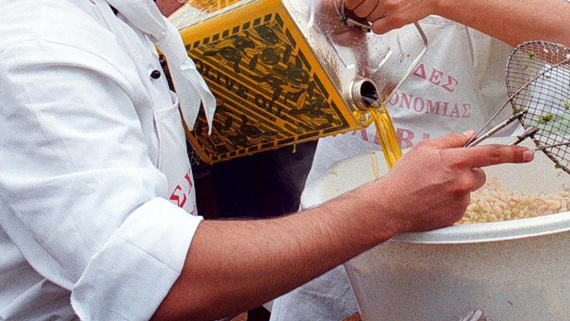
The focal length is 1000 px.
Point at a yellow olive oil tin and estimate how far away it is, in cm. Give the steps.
Location: (290, 53)
Opposite edges: (189, 134), (416, 23)
Span in the image = sqrt((416 - 189)^2 + (134 - 23)^2) = 253 px
True span ≈ 39.9 cm
Depth = focal length * true span / span in the image = 1000 * 39.9 / 253 = 157.7 cm
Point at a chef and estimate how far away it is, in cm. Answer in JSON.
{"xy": [113, 102], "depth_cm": 128.8}
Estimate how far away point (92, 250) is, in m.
1.20
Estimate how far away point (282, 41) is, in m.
1.48
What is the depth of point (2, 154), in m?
1.23
